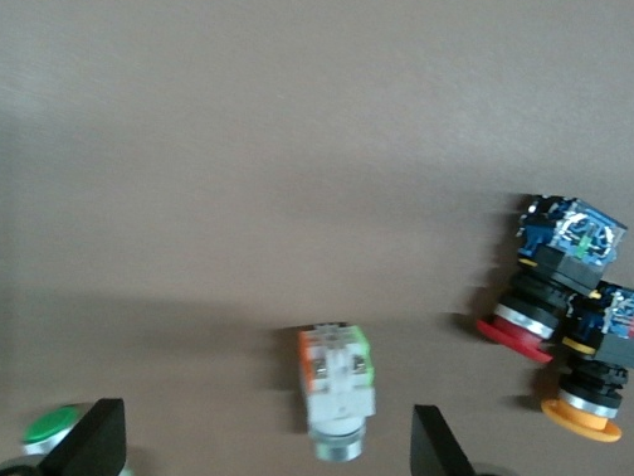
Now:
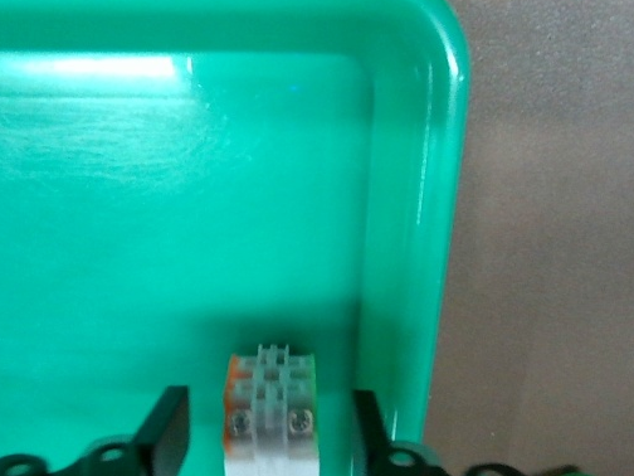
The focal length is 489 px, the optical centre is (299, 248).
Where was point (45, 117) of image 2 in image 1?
out of view
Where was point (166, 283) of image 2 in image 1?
out of view
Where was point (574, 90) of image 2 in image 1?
[8, 94]
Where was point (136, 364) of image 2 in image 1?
out of view
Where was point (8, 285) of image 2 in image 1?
out of view
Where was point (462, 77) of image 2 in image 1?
out of view
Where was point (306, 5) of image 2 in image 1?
out of view
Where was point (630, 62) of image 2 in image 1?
[44, 81]
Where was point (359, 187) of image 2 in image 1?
out of view
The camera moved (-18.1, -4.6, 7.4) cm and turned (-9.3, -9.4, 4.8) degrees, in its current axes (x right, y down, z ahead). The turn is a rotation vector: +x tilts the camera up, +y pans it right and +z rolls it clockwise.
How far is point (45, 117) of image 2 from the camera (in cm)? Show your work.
In image 1: out of view, so can't triangulate
Estimated depth ≈ 15.1 cm
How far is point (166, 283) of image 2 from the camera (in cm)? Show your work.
In image 1: out of view, so can't triangulate
Estimated depth ≈ 17.2 cm
